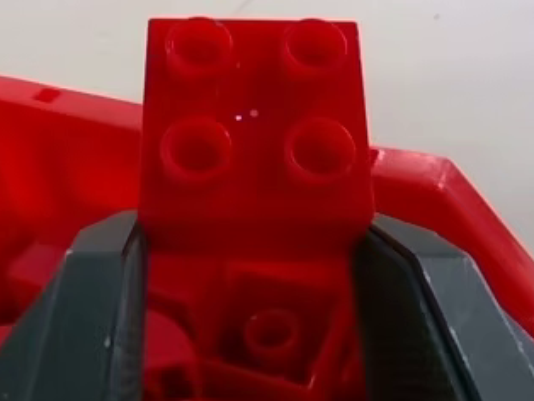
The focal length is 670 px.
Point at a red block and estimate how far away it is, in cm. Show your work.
Pixel: (257, 160)
Edges: (254, 254), (260, 20)
Apparent size = sqrt((260 - 254)^2 + (254 - 20)^2) = 234 px
Physical size ≈ 3.6 cm
Distance = focal length * physical size / apparent size = 670 * 3.6 / 234 = 10.3 cm
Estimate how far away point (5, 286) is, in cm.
20.9
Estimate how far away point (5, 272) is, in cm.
20.9
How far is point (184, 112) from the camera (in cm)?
9.9
